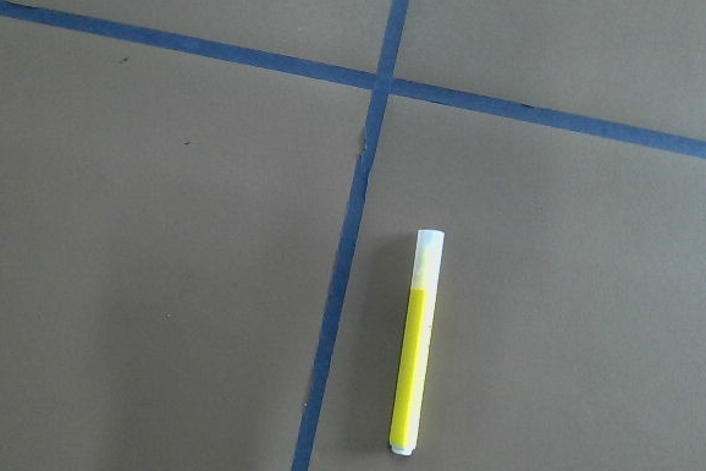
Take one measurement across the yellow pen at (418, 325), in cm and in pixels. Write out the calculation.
Actual span ≈ 13.2 cm
Endpoints: (401, 454), (432, 230)
Span in the image = sqrt((432 - 401)^2 + (454 - 230)^2) = 226 px
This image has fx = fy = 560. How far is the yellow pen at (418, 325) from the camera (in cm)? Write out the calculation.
Depth = focal length * actual span / span in the image = 560 * 13.2 / 226 = 32.7 cm
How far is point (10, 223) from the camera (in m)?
0.346
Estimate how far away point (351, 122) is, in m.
0.345
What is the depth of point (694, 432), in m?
0.338
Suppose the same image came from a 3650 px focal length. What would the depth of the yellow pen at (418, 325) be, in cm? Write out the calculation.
Depth = focal length * actual span / span in the image = 3650 * 13.2 / 226 = 213.2 cm
